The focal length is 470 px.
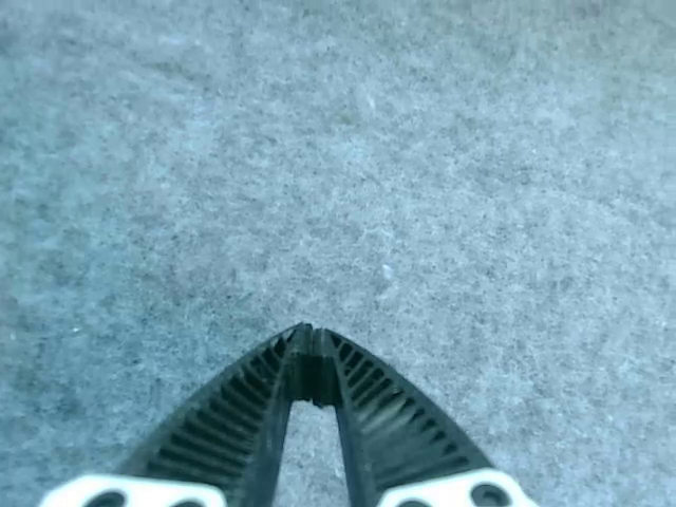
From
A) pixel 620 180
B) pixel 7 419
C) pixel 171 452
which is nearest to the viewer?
pixel 171 452

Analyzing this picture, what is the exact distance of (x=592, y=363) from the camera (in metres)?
0.17

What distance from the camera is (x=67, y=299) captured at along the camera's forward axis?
14.4 cm

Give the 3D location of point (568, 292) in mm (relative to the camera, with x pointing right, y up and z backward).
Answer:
(80, -14, -177)

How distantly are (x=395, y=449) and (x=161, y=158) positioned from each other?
4.93 inches

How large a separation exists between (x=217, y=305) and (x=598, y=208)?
0.493ft

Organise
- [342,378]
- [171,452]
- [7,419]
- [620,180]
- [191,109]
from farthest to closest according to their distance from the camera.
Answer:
[620,180] → [191,109] → [7,419] → [342,378] → [171,452]

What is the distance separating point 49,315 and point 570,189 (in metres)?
0.19

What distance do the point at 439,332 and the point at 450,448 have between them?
0.08 meters

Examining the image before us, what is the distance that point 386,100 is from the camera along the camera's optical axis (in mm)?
186

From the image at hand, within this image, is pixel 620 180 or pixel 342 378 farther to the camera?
pixel 620 180

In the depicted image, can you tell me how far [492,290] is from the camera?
0.17 m

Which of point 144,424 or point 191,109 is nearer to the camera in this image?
point 144,424

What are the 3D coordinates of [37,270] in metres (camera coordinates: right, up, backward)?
(-0.095, -0.005, -0.145)

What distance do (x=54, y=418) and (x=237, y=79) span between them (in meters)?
0.13

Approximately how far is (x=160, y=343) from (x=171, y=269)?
0.02 metres

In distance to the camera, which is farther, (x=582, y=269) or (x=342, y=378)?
(x=582, y=269)

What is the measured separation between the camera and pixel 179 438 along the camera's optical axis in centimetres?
8.6

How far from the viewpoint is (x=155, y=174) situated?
0.526ft

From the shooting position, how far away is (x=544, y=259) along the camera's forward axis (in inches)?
7.05

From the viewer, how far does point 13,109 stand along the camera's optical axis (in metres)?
0.16

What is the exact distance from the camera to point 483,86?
0.20m

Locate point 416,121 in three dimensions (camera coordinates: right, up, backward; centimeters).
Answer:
(2.6, 5.1, -18.6)
